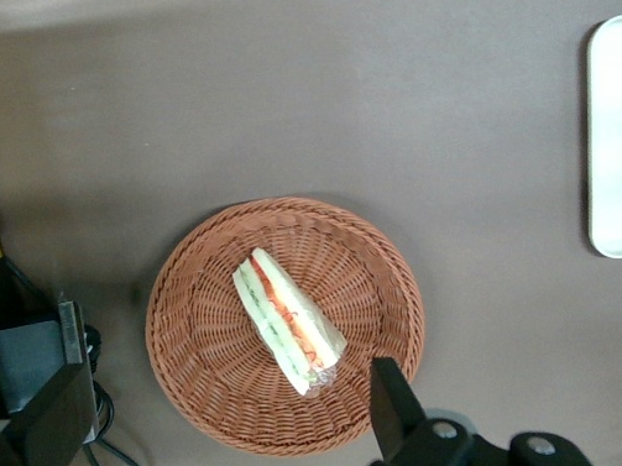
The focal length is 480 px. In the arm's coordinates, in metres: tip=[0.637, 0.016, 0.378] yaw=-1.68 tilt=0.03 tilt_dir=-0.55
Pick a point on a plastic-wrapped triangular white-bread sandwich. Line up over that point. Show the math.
Plastic-wrapped triangular white-bread sandwich: at (306, 344)
Going straight down, the gripper lands at: (278, 214)
Gap right in the picture: about 0.024 m
Gap up in the picture: about -0.113 m
Picture right, in the arm's axes = (cos(yaw), sin(yaw)) = (cos(-1.68), sin(-1.68)) = (-0.109, -0.994)
Picture up, in the arm's axes = (-sin(yaw), cos(yaw)) = (0.994, -0.109)
Move = gap right * picture right + gap up * picture up = 0.024 * (-0.109, -0.994) + (-0.113) * (0.994, -0.109) = (-0.115, -0.012) m
Target = tip + move = (0.637, 0.016) + (-0.115, -0.012) = (0.522, 0.004) m
Distance to move = sqrt((-0.115)^2 + (-0.012)^2) = 0.116 m
Lined up already (within 0.02 m)? 0.116 >= 0.02, so no
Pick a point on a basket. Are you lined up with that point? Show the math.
Basket: at (214, 367)
Going straight down, the gripper lands at: (278, 214)
Gap right in the picture: about -0.078 m
Gap up in the picture: about -0.185 m
Picture right, in the arm's axes = (cos(yaw), sin(yaw)) = (cos(-1.68), sin(-1.68)) = (-0.109, -0.994)
Picture up, in the arm's axes = (-sin(yaw), cos(yaw)) = (0.994, -0.109)
Move = gap right * picture right + gap up * picture up = -0.078 * (-0.109, -0.994) + (-0.185) * (0.994, -0.109) = (-0.175, 0.098) m
Target = tip + move = (0.637, 0.016) + (-0.175, 0.098) = (0.462, 0.114) m
Distance to move = sqrt((-0.175)^2 + 0.098^2) = 0.201 m
Lined up (within 0.02 m)? 0.201 >= 0.02, so no
